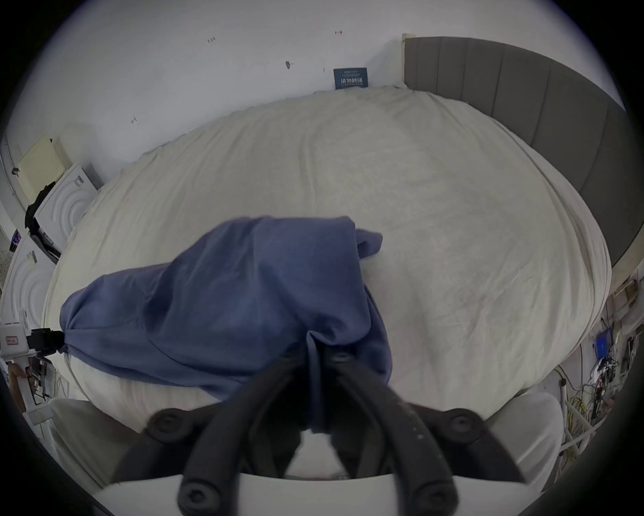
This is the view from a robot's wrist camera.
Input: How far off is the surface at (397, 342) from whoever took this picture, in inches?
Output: 5.3 inches
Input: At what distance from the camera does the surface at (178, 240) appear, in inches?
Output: 9.1 inches
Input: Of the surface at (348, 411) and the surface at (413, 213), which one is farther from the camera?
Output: the surface at (413, 213)
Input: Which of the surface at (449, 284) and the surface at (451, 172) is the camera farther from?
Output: the surface at (451, 172)
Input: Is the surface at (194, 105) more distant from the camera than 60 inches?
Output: no
